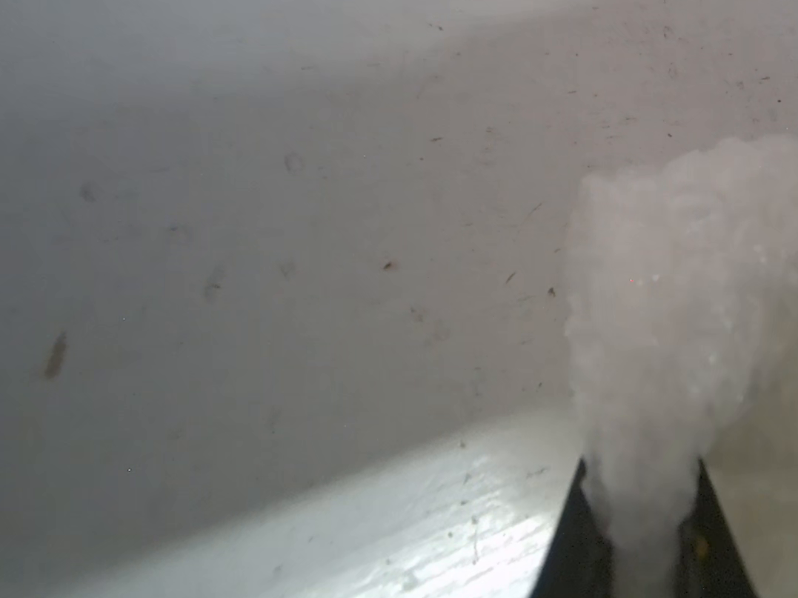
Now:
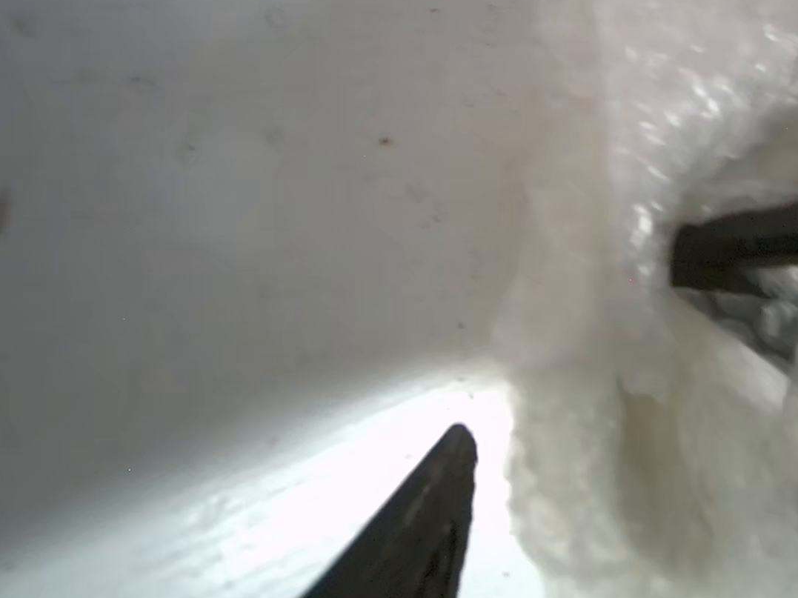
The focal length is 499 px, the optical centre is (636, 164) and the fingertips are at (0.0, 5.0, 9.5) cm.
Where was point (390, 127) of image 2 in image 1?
[395, 252]
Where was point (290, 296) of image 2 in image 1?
[300, 419]
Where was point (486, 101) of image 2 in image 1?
[487, 220]
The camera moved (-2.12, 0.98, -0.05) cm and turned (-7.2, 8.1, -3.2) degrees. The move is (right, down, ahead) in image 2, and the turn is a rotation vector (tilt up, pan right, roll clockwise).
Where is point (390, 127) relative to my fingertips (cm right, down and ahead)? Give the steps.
Match in image 1: (395, 252)
Lens distortion: small
Without the rotation = (395, 252) rotated by (7.2, -8.1, 3.2) degrees = (302, 176)
Shift in x = 302 - 390 = -88 px
Pixels from centre = 302 - 636 = -334 px
Depth = (focal length * move right - pixels from centre * move ahead) / shift = (499 * (-2.12) - (-334) * (-0.05)) / (-88) = (-1057.88 - 16.7) / (-88) = -1074.58 / (-88) = 12.2 cm
Right of the camera = (x - centre x) * depth / focal length = (390 - 636) * 12.2 / 499 = -6.0 cm
Down from the camera = (y - centre y) * depth / focal length = (127 - 164) * 12.2 / 499 = -0.9 cm
From the fingertips = (right, down, depth) - fingertips = (-6.0, -0.9, 12.2) - (0.0, 5.0, 9.5) = (-6.0, -5.9, 2.7) cm
If I closed now, would that point be between the fingertips? no
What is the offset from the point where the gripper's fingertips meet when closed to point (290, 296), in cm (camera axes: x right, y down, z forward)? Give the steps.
Match in image 1: (300, 419)
Lens distortion: small
Without the rotation = (300, 419) rotated by (7.2, -8.1, 3.2) degrees = (196, 346)
Shift in x = 196 - 290 = -94 px
Pixels from centre = 196 - 636 = -440 px
Depth = (focal length * move right - pixels from centre * move ahead) / shift = (499 * (-2.12) - (-440) * (-0.05)) / (-94) = (-1057.88 - 22) / (-94) = -1079.88 / (-94) = 11.5 cm
Right of the camera ≈ -8.0 cm
Down from the camera ≈ 2.8 cm
From the fingertips = (right, down, depth) - fingertips = (-8.0, 2.8, 11.5) - (0.0, 5.0, 9.5) = (-8.0, -2.2, 2.0) cm
If I closed now, would that point be between the fingertips? no
